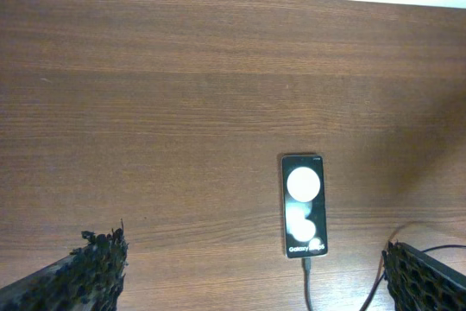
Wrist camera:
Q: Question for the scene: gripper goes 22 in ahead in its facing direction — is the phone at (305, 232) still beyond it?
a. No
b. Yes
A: a
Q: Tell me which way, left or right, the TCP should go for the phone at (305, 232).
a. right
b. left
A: a
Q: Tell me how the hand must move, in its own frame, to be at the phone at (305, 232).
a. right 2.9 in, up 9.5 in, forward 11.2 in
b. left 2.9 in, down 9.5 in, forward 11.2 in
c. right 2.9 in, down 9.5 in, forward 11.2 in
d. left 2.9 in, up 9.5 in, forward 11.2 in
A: c
